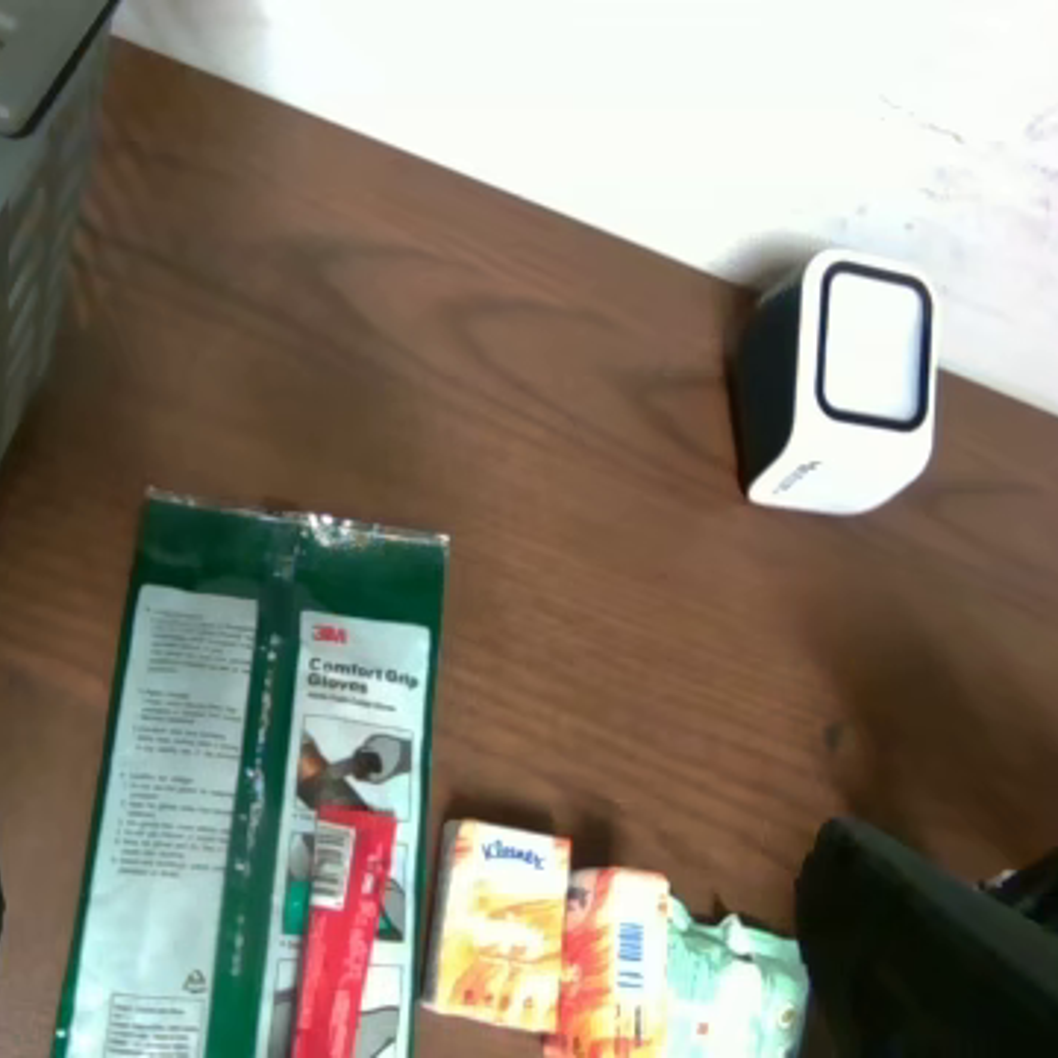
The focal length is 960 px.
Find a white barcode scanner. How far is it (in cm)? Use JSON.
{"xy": [833, 365], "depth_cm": 48.9}
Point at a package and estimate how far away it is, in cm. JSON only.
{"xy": [283, 606], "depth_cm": 42.4}
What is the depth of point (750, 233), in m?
0.558
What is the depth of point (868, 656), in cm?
52.0
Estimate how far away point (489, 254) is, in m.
0.545
